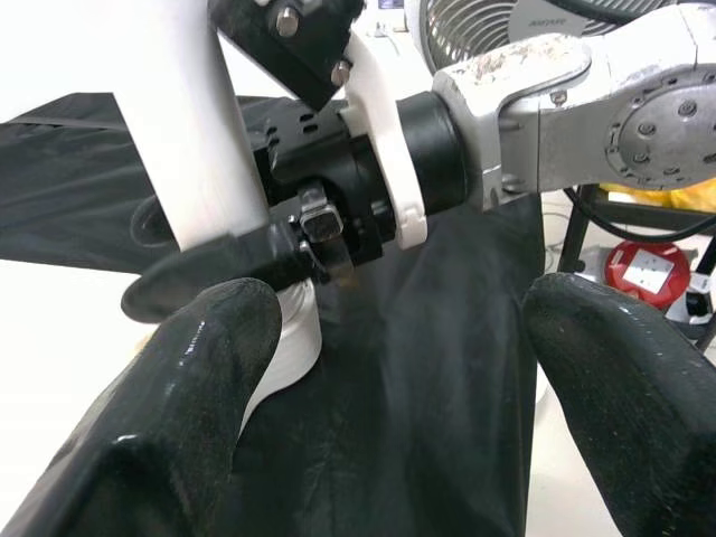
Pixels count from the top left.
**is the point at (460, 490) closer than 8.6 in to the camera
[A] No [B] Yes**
[B] Yes

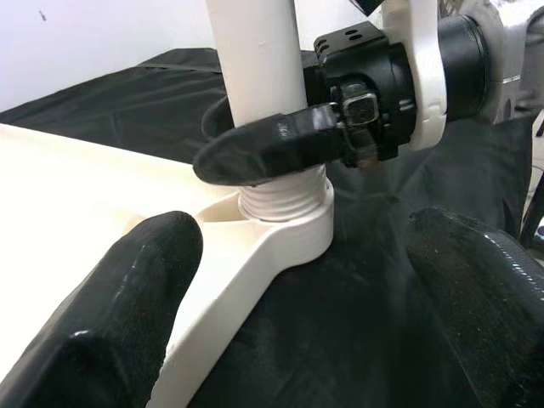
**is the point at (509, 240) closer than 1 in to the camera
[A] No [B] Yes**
[A] No

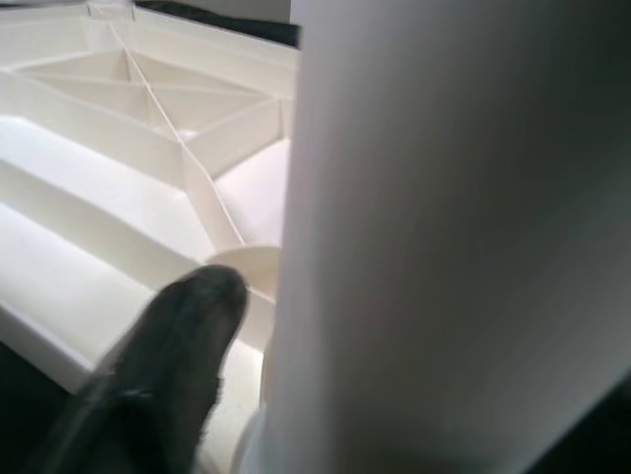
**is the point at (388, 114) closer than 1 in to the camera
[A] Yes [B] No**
[B] No

